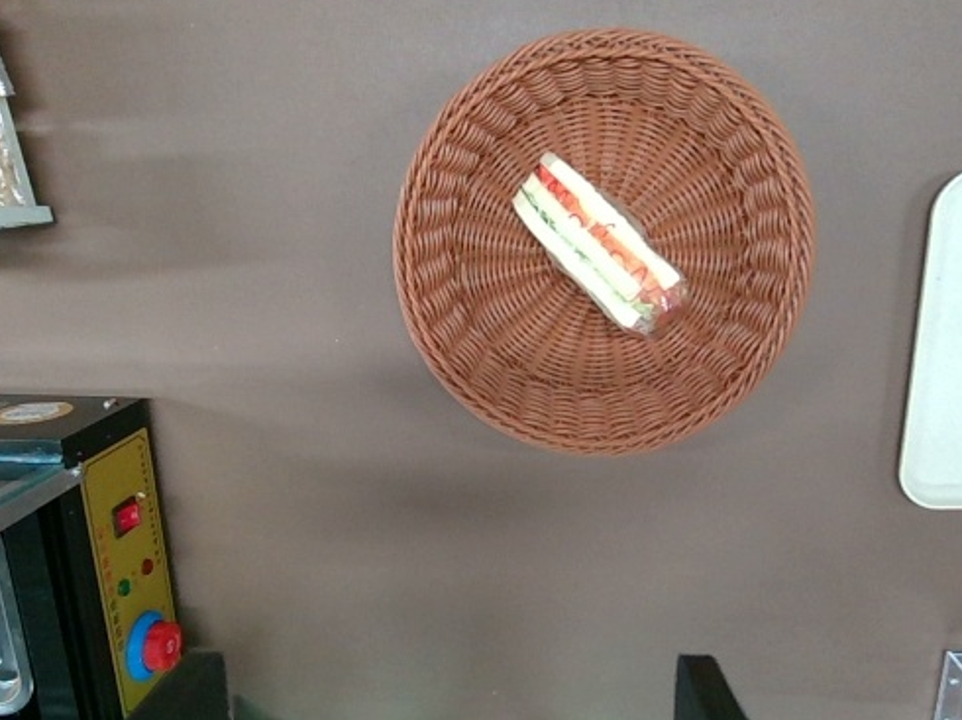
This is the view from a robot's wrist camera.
approach-axis distance from the gripper tips to the basket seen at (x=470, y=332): 445 mm
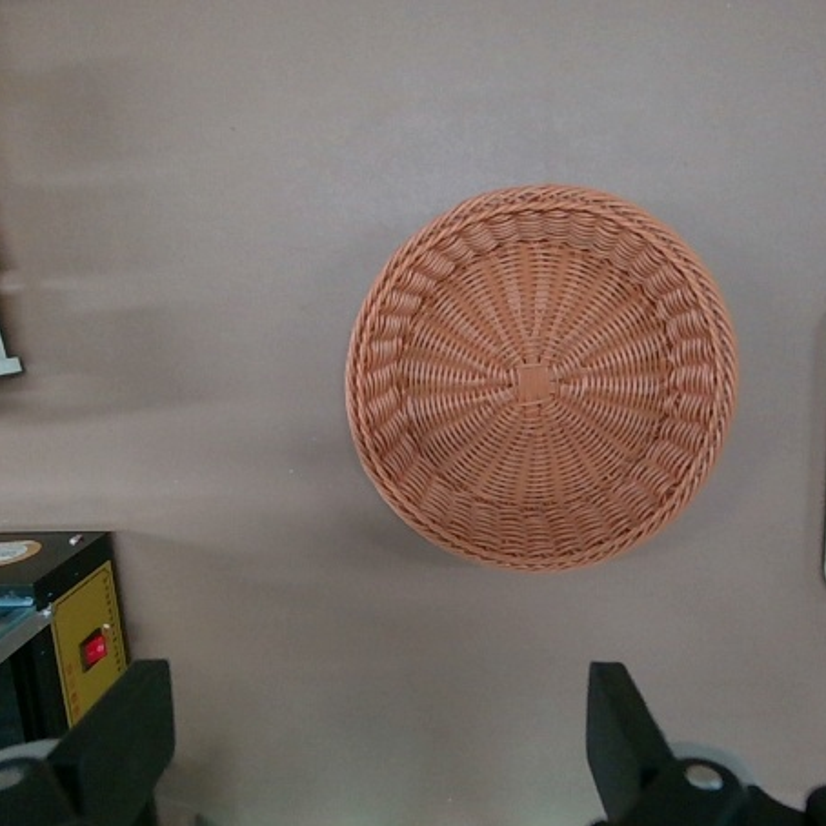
approach-axis distance from the gripper tips to the basket seen at (x=541, y=381): 426 mm
